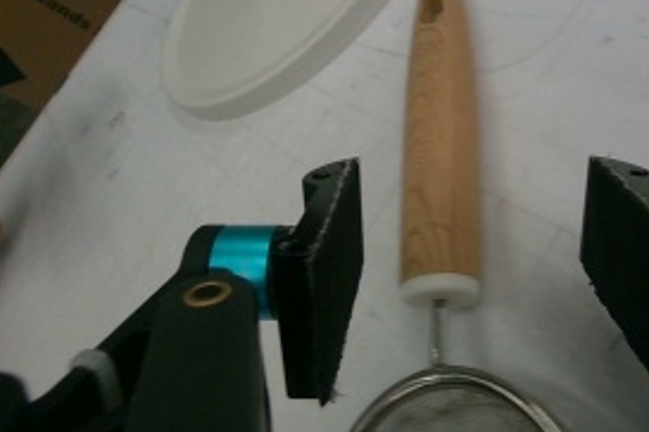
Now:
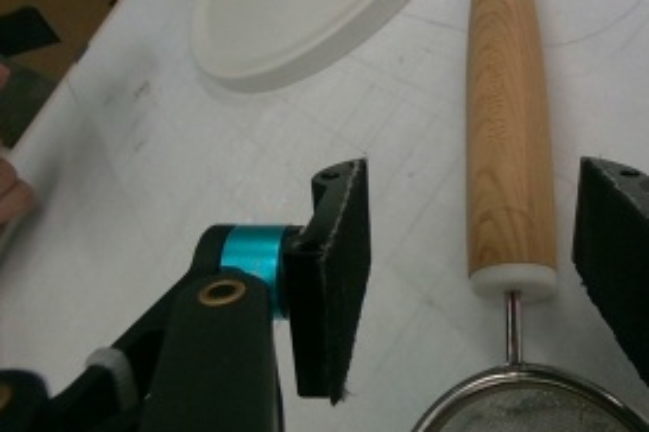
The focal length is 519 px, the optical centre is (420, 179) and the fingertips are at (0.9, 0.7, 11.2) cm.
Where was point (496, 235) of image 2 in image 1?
[422, 248]
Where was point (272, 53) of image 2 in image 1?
[237, 81]
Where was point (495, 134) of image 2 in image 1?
[424, 155]
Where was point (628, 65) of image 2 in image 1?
[549, 88]
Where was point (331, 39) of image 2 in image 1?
[290, 68]
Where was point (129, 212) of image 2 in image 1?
[100, 239]
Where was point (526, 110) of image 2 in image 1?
[454, 132]
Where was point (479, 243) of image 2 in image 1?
[407, 256]
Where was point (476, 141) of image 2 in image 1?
[408, 162]
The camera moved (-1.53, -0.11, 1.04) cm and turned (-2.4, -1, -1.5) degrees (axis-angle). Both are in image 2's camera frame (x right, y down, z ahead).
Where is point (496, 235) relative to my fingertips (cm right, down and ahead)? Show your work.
Same point in image 1: (422, 248)
Lens distortion: small
Corrected for the turn = (422, 248) rotated by (2.4, 1, 1.5) degrees = (430, 226)
Disparity in x = 430 - 496 = -66 px
Pixels from centre = 430 - 420 = 10 px
Depth = (focal length · move right - pixels from centre · move ahead) / disparity = (519 · (-1.53) - 10 · 1.04) / (-66) = (-794.07 - 10.4) / (-66) = -804.47 / (-66) = 12.2 cm
Right of the camera = (x - centre x) · depth / focal length = (496 - 420) · 12.2 / 519 = 1.8 cm
Down from the camera = (y - centre y) · depth / focal length = (235 - 179) · 12.2 / 519 = 1.3 cm
From the fingertips = (right, down, depth) - fingertips = (1.8, 1.3, 12.2) - (0.9, 0.7, 11.2) = (0.9, 0.6, 1.0) cm
Would closing now pinch that exact spot? maybe
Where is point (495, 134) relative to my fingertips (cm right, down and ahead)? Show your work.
Same point in image 1: (424, 155)
Lens distortion: small
Corrected for the turn = (424, 155) rotated by (2.4, 1, 1.5) degrees = (434, 133)
Disparity in x = 434 - 495 = -61 px
Pixels from centre = 434 - 420 = 14 px
Depth = (focal length · move right - pixels from centre · move ahead) / disparity = (519 · (-1.53) - 14 · 1.04) / (-61) = (-794.07 - 14.56) / (-61) = -808.63 / (-61) = 13.3 cm
Right of the camera = (x - centre x) · depth / focal length = (495 - 420) · 13.3 / 519 = 1.9 cm
Down from the camera = (y - centre y) · depth / focal length = (134 - 179) · 13.3 / 519 = -1.2 cm
From the fingertips = (right, down, depth) - fingertips = (1.9, -1.2, 13.3) - (0.9, 0.7, 11.2) = (1.0, -1.9, 2.1) cm
Would closing now pinch that exact spot? no
